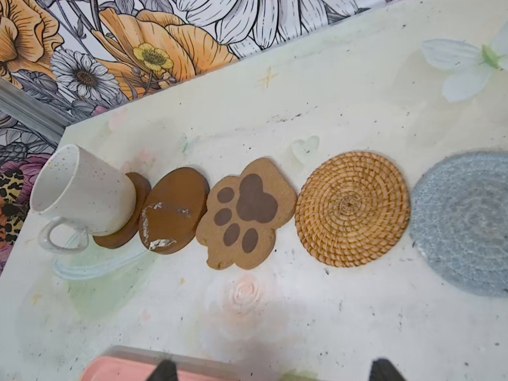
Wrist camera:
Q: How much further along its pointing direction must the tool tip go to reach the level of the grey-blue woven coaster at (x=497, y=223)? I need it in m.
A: 0.138
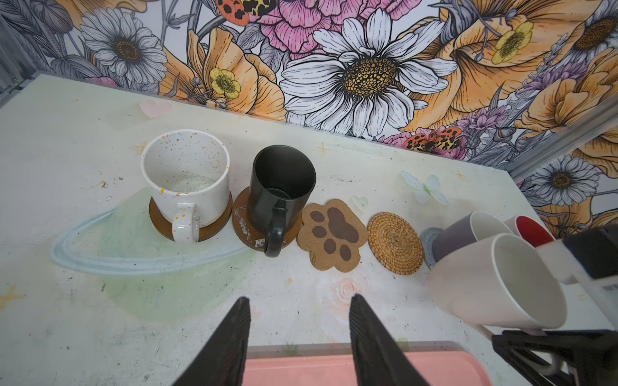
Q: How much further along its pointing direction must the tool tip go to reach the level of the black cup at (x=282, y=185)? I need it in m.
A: 0.246
